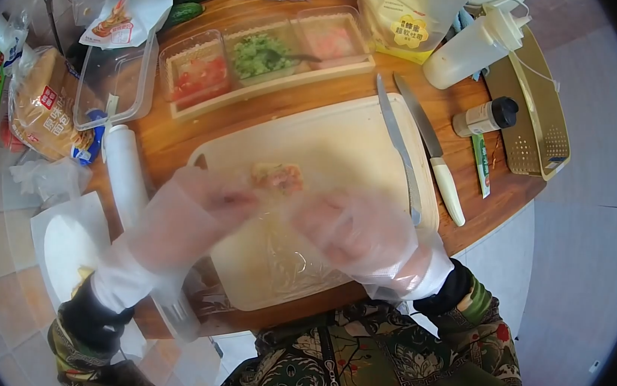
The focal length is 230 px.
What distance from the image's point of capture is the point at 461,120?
0.980ft

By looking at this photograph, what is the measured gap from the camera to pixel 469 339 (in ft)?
0.613

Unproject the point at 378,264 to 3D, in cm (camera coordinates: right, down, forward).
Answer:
(6.0, 6.1, 18.4)

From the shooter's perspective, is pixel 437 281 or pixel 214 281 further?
pixel 214 281

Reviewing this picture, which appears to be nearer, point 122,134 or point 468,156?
point 122,134

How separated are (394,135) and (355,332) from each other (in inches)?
10.74

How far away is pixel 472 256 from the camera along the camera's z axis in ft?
3.703

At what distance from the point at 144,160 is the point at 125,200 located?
69 millimetres

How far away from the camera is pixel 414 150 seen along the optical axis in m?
0.307

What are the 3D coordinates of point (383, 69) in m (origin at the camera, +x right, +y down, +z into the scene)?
(0.118, -0.188, 0.305)

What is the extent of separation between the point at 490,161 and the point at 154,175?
0.571 metres

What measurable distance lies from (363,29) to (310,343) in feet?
1.394

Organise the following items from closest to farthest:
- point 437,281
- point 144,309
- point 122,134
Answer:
point 437,281, point 122,134, point 144,309

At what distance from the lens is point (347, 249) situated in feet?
0.576

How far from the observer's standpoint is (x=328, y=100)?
0.977 ft

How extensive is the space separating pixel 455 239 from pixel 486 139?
20.0 centimetres

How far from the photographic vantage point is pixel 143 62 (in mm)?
200

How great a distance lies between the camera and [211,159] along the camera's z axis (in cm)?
28.0

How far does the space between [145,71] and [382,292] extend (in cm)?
38.4

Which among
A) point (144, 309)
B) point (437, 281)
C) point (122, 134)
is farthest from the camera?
point (144, 309)

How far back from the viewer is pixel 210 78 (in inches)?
10.61

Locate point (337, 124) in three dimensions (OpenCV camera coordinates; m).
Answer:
(0.038, -0.091, 0.295)
